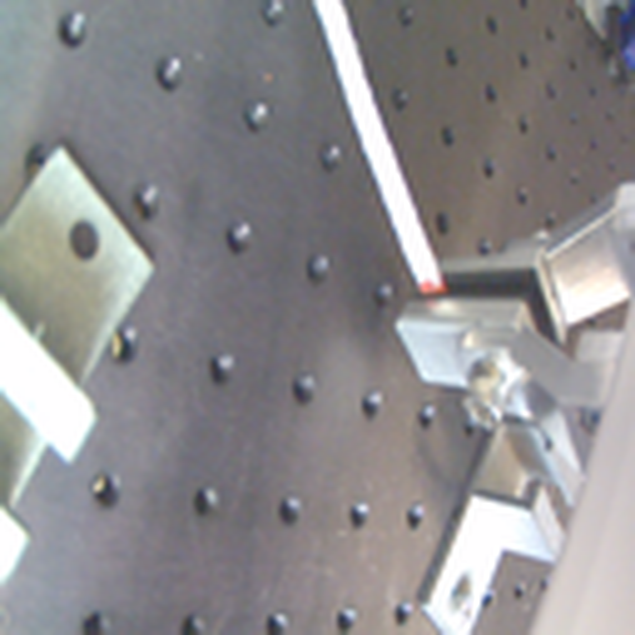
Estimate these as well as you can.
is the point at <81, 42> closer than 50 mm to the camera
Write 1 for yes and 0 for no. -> 0
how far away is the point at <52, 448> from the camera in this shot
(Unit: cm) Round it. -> About 10 cm from the camera.
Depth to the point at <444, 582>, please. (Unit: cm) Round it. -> Roughly 16 cm from the viewpoint.
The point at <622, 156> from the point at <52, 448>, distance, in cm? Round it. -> Roughly 32 cm in a straight line.
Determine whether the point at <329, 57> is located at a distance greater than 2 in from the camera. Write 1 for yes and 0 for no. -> 1
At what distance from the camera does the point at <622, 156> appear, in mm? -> Looks like 278 mm.
